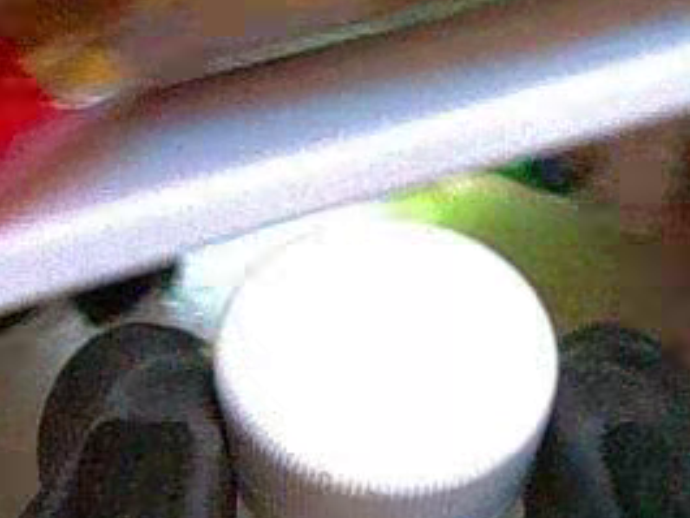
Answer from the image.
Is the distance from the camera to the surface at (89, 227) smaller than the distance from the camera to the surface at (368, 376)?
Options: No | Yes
No
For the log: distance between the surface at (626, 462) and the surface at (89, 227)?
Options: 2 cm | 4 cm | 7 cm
7 cm
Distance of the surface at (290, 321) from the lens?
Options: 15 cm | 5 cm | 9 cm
9 cm
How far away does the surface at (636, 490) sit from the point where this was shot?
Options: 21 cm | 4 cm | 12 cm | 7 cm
7 cm
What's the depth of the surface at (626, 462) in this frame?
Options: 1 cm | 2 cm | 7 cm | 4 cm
7 cm
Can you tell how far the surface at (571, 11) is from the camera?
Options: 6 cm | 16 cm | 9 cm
16 cm
